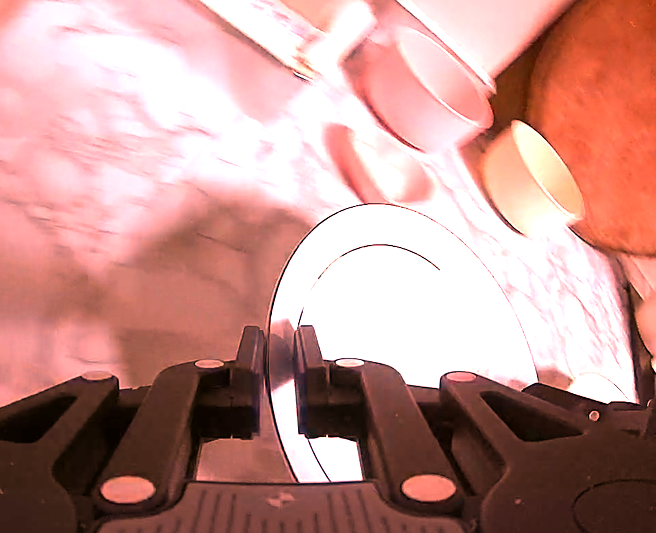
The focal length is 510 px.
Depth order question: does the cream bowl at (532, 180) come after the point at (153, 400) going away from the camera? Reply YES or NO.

YES

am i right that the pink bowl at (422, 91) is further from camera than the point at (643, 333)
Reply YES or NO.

NO

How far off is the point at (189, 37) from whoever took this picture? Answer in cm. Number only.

28

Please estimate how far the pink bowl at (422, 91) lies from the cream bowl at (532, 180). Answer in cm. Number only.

13

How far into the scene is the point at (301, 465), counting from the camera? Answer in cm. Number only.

15

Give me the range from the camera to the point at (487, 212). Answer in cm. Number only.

46

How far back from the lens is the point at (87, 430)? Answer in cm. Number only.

7

